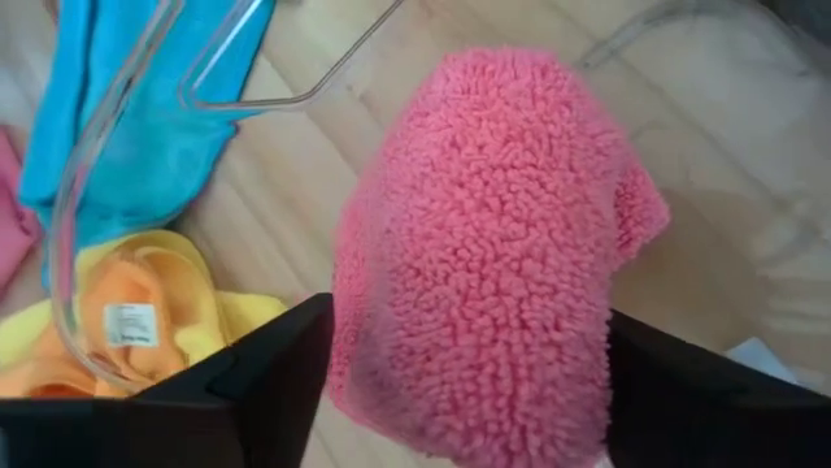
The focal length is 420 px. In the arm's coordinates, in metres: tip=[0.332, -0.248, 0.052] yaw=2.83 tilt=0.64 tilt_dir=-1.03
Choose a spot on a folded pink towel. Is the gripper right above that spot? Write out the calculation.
Folded pink towel: pixel (487, 247)
Going straight down, the gripper lands at: (453, 307)
Offset right in the image ≈ 0.019 m
Offset up in the image ≈ 0.015 m
Image right, in the arm's axes = (cos(yaw), sin(yaw)) = (cos(2.83), sin(2.83)) = (-0.952, 0.307)
Image up, in the arm's axes = (-sin(yaw), cos(yaw)) = (-0.307, -0.952)
Move = offset right × image right + offset up × image up = 0.019 × (-0.952, 0.307) + 0.015 × (-0.307, -0.952) = (-0.023, -0.008) m
New position = tip + move = (0.332, -0.248) + (-0.023, -0.008) = (0.309, -0.256) m
Distance to move = √((-0.023)² + (-0.008)²) = 0.024 m
Lined up (within 0.02 m)? 0.024 ≥ 0.02, so no
